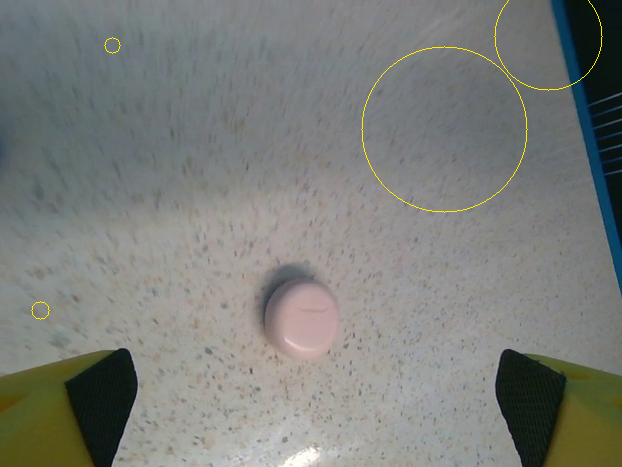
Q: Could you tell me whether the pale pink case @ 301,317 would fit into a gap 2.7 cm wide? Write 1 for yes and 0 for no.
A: 0
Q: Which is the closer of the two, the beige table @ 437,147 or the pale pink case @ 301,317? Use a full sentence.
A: Between the beige table @ 437,147 and the pale pink case @ 301,317, the one that comes first in depth is the pale pink case.
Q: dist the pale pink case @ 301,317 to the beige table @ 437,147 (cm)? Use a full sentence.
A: The beige table @ 437,147 lies at a distance from the pale pink case @ 301,317 of about 22.0 cm.
